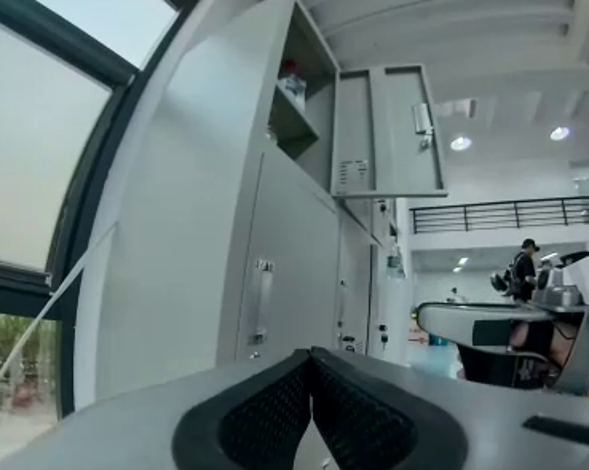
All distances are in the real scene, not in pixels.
Query: What's the length of the vector from the point at x=484, y=156 to the point at x=511, y=171?
Result: About 0.81m apart.
Query: Tell me how far into the scene the point at x=130, y=265 sits, measured from the camera.
Result: Looks like 0.40m.
Query: What's the as-the-crow-flies distance from the point at x=130, y=265 to the point at x=292, y=179?
Result: roughly 0.34m
Query: Verify: the point at x=484, y=156 has smaller depth from the camera than the point at x=149, y=266.
Result: No.
Query: 10m — is the point at x=511, y=171 closer than that to the camera?
Result: Yes.
Query: Estimate depth: the point at x=292, y=179.
Result: I'd estimate 0.39m.
Query: does the point at x=455, y=260 sit further than 9m away from the lens
Result: No.
Query: The point at x=455, y=96 is how far from the camera?
Result: 1.44m from the camera.
